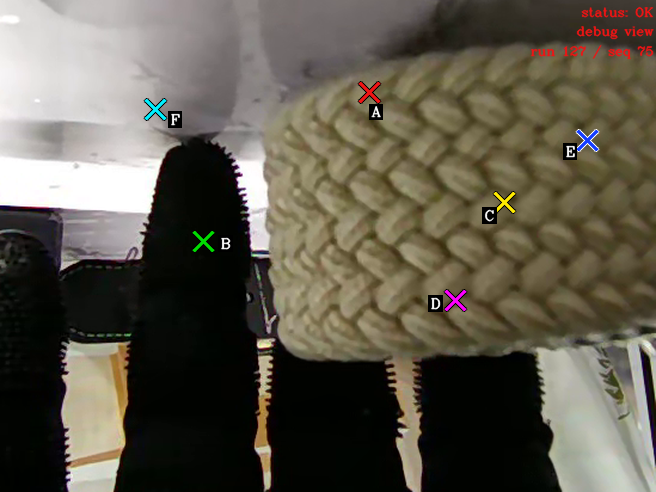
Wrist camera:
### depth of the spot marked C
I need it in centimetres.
It's about 7.2 centimeters away.

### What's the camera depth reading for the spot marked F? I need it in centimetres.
11.3 centimeters from the camera.

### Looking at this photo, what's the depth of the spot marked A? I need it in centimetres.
Approximately 7.6 centimeters.

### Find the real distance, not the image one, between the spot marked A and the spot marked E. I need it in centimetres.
I get 2.5 centimeters.

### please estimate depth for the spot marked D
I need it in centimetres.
The depth is 7.4 centimeters.

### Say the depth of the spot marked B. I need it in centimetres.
Maybe 10.9 centimeters.

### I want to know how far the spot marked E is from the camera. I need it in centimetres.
The camera is 7.1 centimeters from the spot marked E.

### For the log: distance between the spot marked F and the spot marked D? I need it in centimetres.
My estimate is 6.7 centimeters.

